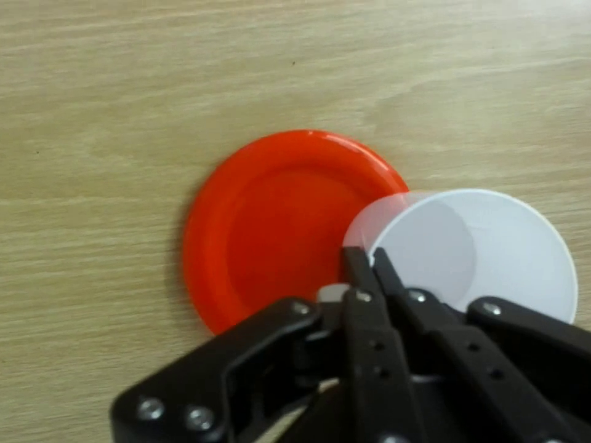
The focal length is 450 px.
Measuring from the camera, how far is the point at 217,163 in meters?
0.248

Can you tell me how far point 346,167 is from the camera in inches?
10.01

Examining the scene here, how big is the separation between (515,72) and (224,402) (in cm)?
26.3

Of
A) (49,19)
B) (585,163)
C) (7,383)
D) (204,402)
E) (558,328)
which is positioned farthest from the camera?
(585,163)

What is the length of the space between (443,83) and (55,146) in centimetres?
21.6

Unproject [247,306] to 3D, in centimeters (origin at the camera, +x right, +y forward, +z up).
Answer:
(-2.8, 25.8, -4.9)

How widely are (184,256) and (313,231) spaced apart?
2.90 inches

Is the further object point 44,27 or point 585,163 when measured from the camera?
point 585,163

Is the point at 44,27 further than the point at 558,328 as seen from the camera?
Yes

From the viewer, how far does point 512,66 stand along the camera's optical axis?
0.884ft

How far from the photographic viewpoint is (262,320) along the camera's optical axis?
0.375 feet

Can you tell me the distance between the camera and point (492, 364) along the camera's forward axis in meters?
0.092

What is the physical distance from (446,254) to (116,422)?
0.175m

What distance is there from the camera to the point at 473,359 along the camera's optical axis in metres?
0.094

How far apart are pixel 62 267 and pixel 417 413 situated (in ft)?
0.726

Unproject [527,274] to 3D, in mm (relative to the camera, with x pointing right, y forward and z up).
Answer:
(101, 199, -23)

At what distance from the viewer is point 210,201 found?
0.793 ft

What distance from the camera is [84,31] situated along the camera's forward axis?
8.85 inches

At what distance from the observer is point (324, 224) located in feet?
0.856

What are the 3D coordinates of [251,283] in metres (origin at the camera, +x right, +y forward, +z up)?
(-0.025, 0.258, -0.035)

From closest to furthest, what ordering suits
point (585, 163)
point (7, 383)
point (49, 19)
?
point (49, 19), point (7, 383), point (585, 163)

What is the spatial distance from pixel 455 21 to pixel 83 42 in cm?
20.1

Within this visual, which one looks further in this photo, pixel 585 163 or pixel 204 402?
pixel 585 163
